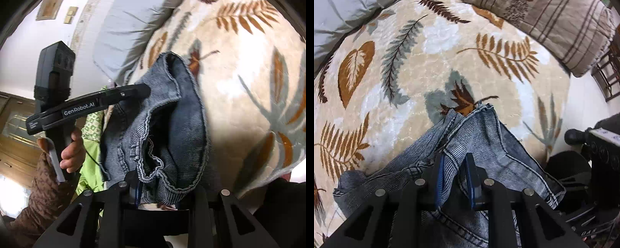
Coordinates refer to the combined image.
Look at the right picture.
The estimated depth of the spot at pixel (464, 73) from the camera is 0.209 m.
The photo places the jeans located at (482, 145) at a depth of 0.143 m.
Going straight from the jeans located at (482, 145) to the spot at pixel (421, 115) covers 0.099 m.
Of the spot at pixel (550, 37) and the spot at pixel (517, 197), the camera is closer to the spot at pixel (517, 197).
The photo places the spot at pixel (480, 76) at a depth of 0.211 m.
